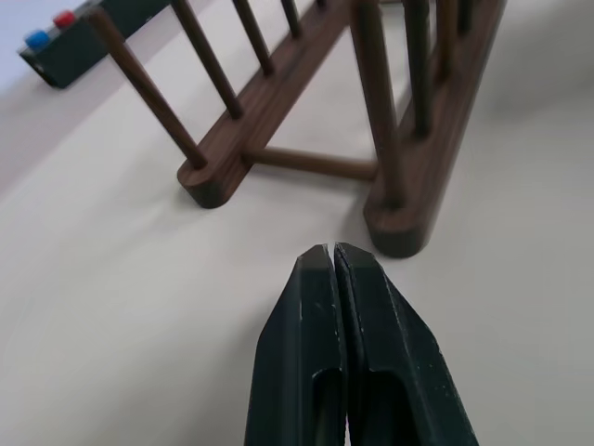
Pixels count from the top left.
[request] the depth at pixel <225, 144>? Use a full sentence.
[reply] The depth of pixel <225, 144> is 20.6 centimetres.
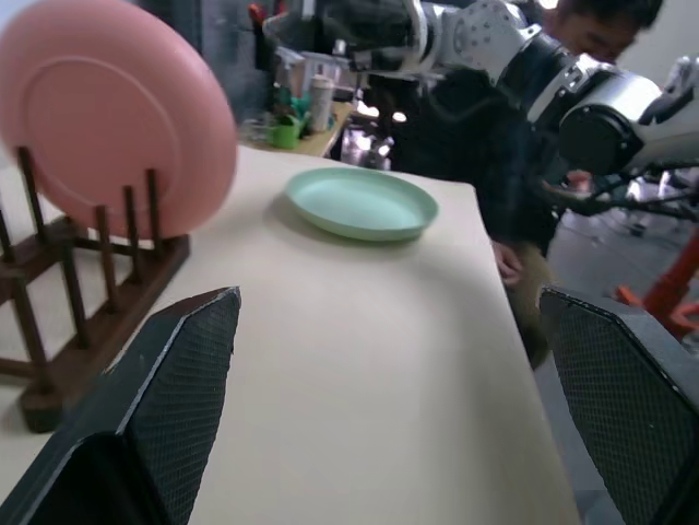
[request] the depth at pixel <394, 456>? Use a full sentence.
[reply] The depth of pixel <394, 456> is 25.1 centimetres.
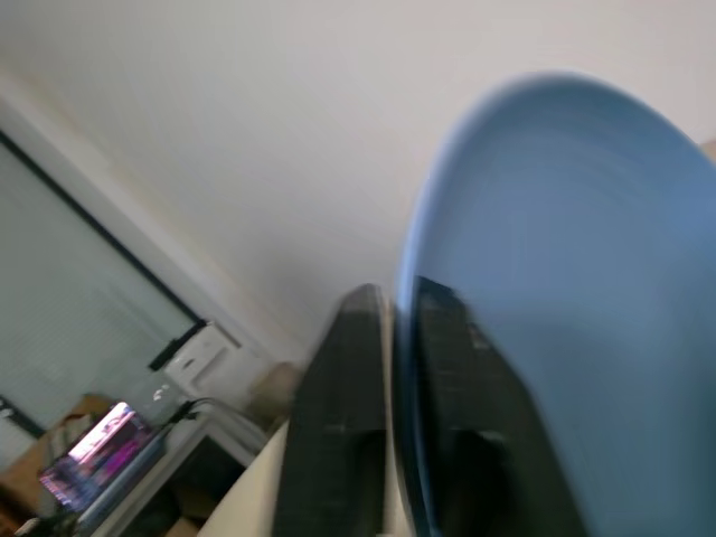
[request] the depth at pixel <318, 139>? Use a full sentence.
[reply] The depth of pixel <318, 139> is 87.1 centimetres.
